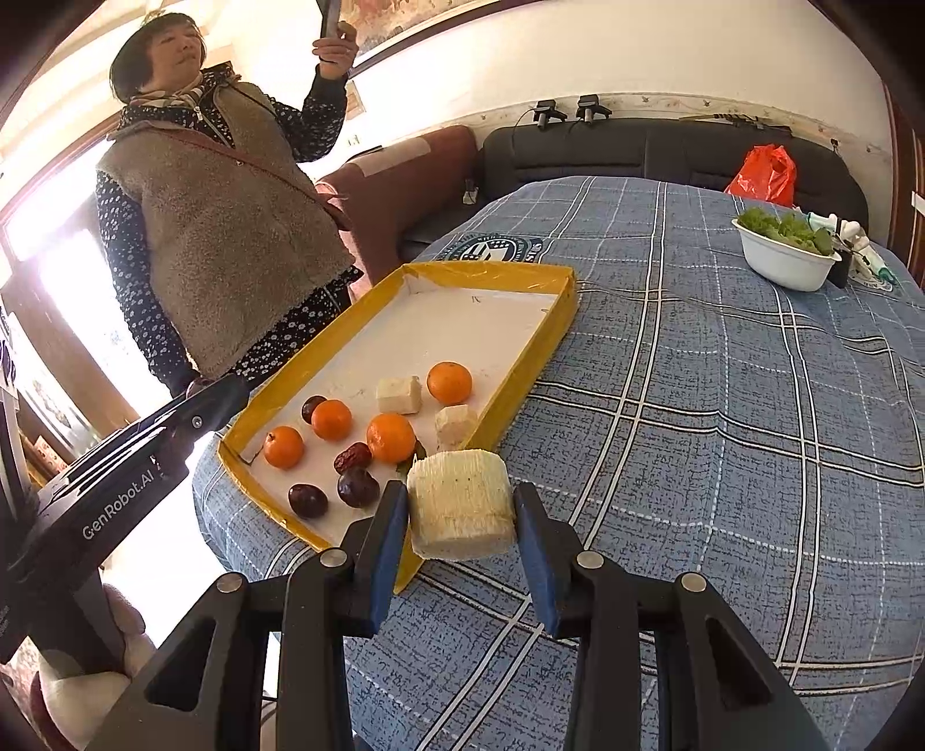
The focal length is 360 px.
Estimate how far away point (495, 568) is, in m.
0.183
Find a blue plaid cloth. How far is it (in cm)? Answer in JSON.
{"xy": [723, 416], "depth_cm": 20.1}
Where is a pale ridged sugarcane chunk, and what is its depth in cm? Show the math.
Location: (461, 503)
Opposite edges: (409, 509), (513, 502)
Size in pixels = sqrt((513 - 409)**2 + (509 - 502)**2) = 104 px
True size ~ 3.3 cm
Depth = focal length * true size / size in pixels = 360 * 3.3 / 104 = 11.4 cm
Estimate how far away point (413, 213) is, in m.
1.432
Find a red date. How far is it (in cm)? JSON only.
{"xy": [353, 457], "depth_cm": 25.3}
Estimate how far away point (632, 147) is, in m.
1.050
